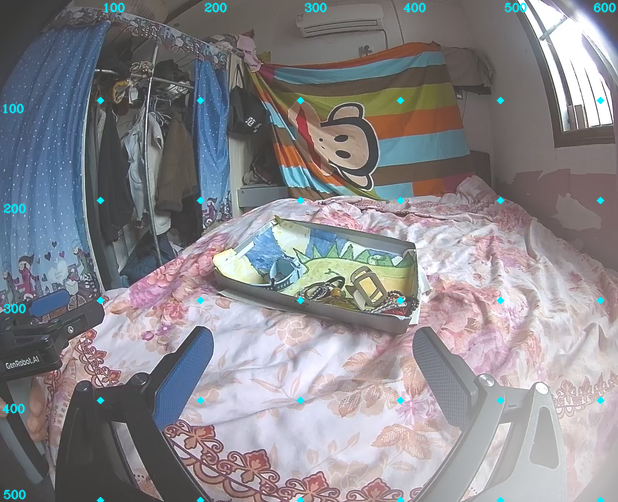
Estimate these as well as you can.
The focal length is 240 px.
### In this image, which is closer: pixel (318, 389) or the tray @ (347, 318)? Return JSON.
{"estimate": "pixel (318, 389)"}

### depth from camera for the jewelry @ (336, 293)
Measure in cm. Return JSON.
{"estimate_cm": 37.7}

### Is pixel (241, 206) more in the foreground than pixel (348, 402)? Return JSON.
{"estimate": false}

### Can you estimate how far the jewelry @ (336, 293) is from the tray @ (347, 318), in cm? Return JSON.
{"estimate_cm": 5.0}

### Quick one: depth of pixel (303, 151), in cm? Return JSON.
{"estimate_cm": 150.8}

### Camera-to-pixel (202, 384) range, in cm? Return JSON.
{"estimate_cm": 21.7}

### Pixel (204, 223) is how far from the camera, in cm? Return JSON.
{"estimate_cm": 119.4}

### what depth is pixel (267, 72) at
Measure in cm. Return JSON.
{"estimate_cm": 138.4}

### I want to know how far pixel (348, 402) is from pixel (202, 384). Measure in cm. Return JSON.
{"estimate_cm": 15.7}

